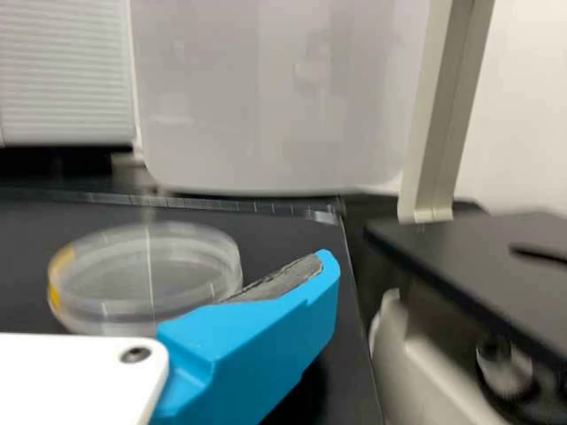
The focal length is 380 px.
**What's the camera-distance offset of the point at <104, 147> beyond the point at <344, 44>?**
8.3 cm

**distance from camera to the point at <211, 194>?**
34.9 cm

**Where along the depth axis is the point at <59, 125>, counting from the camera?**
36.0 cm

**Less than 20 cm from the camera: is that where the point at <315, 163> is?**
no

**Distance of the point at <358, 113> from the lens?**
34.3 cm

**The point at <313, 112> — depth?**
33.4 cm

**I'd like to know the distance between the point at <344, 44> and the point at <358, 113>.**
5.8 cm

